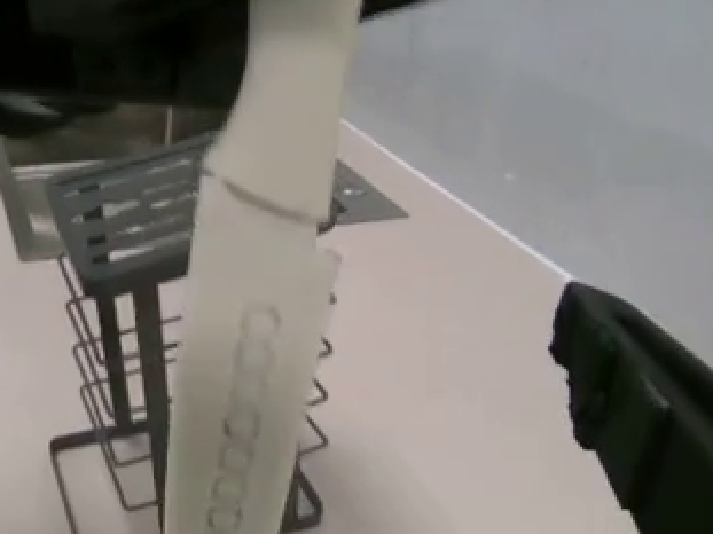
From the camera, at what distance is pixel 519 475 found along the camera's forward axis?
1.544ft

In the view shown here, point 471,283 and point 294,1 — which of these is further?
point 471,283

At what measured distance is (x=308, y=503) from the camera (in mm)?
433

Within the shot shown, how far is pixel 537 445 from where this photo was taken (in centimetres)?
49.4

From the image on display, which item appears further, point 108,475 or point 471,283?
point 471,283

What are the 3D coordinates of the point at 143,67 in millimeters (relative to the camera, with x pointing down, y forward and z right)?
(-43, 158, -46)

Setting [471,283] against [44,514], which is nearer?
[44,514]

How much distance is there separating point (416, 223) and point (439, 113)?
0.974 feet

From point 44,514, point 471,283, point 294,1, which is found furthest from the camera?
point 471,283

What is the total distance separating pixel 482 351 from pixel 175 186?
30.8cm

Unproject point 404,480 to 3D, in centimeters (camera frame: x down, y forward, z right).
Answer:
(13.0, 45.6, 2.8)

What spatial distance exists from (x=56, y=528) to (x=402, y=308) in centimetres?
31.7

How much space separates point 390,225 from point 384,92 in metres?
0.39

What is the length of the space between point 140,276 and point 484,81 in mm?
672

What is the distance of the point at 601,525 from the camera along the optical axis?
44.3 centimetres

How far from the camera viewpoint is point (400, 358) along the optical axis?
55.5 cm

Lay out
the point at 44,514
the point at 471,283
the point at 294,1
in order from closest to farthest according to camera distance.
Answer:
the point at 294,1
the point at 44,514
the point at 471,283

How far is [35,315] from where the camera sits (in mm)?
567

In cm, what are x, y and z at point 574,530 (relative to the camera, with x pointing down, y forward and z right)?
(15.0, 43.8, 12.1)

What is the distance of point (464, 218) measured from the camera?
747mm

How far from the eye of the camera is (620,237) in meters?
0.74

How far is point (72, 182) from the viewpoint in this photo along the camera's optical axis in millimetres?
347

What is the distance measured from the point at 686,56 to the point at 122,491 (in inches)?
22.32
